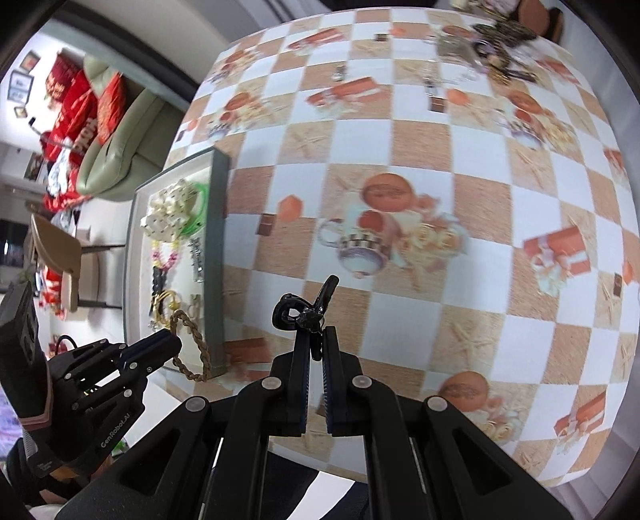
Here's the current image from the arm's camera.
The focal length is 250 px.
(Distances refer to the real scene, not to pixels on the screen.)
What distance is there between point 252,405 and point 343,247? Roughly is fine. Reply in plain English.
Point 252,405 and point 343,247 sit about 19 centimetres from each other.
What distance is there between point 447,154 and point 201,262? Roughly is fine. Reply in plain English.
Point 447,154 and point 201,262 sit about 32 centimetres from each other.
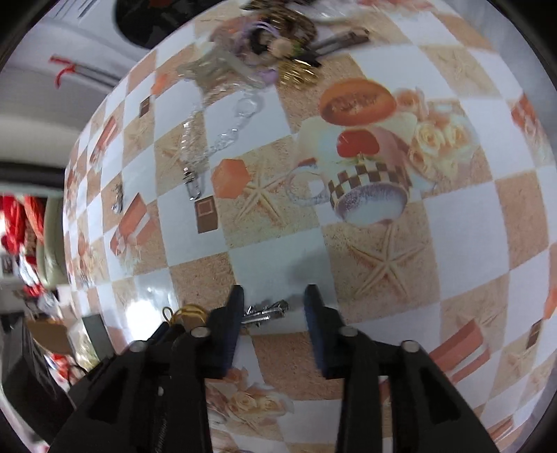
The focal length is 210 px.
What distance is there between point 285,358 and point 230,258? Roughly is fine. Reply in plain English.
Point 285,358 and point 230,258 sit about 8 centimetres from each other.
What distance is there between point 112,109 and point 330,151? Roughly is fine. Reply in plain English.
Point 112,109 and point 330,151 sit about 34 centimetres from each other.
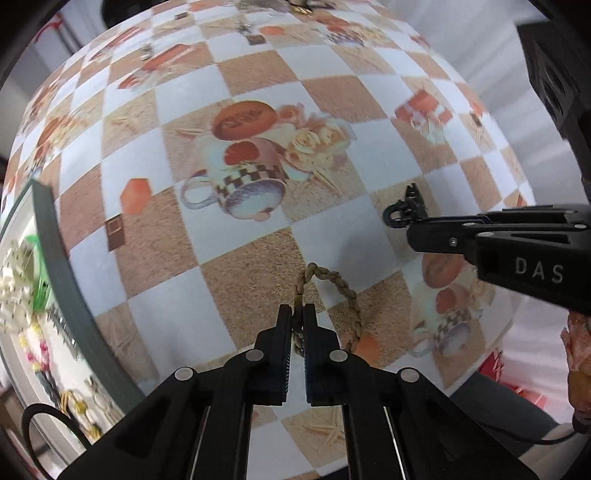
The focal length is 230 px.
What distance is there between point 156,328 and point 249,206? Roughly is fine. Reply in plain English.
Point 156,328 and point 249,206 sit about 11 centimetres from each other.
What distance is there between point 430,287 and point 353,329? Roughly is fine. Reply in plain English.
Point 430,287 and point 353,329 sit about 8 centimetres from each other.
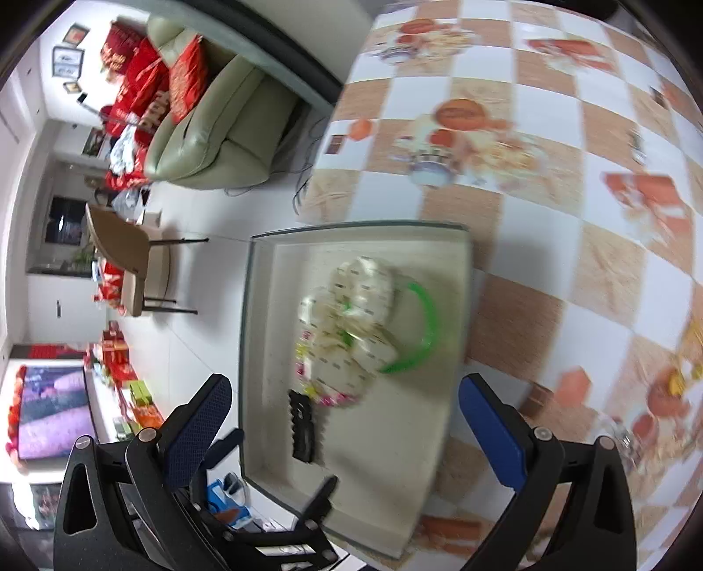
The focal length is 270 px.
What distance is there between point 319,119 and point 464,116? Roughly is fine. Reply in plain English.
Point 319,119 and point 464,116 sit about 108 centimetres from each other.
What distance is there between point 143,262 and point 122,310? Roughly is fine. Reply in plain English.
Point 143,262 and point 122,310 sit about 85 centimetres from each other.
